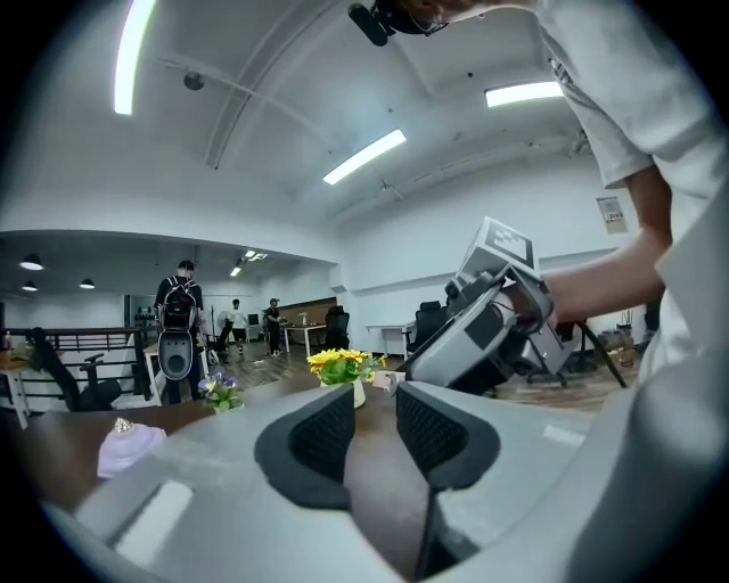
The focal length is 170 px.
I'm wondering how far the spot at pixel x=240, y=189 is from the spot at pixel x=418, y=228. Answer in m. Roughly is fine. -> approximately 3.04 m
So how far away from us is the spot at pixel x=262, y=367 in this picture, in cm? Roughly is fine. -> approximately 303 cm
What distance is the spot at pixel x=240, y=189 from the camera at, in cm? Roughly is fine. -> approximately 213 cm
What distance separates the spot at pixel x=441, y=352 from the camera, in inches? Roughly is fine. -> approximately 4 in
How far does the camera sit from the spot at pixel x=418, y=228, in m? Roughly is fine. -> approximately 2.77 m
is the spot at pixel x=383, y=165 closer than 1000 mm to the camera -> no
